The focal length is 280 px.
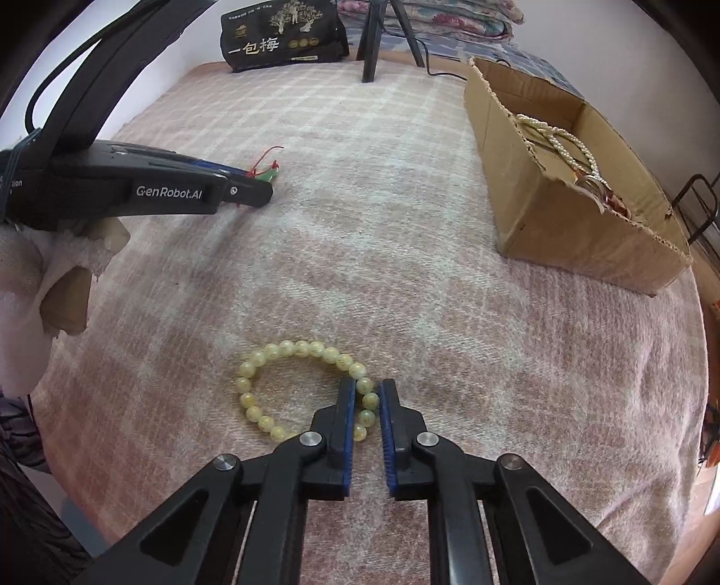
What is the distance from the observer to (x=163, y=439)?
0.11 m

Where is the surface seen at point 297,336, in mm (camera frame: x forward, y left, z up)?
(134, 32, -12)

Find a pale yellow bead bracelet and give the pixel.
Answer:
[287,348]

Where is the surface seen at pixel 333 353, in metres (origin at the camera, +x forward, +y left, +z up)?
(0.127, 0.013, -0.019)

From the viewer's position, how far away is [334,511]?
10.1 centimetres

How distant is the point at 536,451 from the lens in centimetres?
10.7

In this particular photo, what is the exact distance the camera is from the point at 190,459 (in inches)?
4.25

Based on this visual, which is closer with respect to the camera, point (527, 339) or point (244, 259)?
point (527, 339)

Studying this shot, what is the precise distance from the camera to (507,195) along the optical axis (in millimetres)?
134

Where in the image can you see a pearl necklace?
(568, 140)

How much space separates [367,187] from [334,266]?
0.07 meters

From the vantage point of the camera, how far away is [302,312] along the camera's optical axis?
0.455ft

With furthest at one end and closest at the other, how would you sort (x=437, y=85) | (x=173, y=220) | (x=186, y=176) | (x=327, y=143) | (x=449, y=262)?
(x=437, y=85)
(x=327, y=143)
(x=173, y=220)
(x=449, y=262)
(x=186, y=176)

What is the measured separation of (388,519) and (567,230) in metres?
0.17

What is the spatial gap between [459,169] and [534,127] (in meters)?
0.14

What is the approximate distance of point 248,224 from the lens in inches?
6.45

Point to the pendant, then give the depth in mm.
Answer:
[272, 173], 182 mm

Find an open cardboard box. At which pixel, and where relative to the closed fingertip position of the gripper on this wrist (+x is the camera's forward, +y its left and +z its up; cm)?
(562, 224), offset (-1.8, -10.3, 8.2)

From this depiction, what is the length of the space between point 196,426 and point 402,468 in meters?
0.11

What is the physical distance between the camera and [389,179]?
177mm
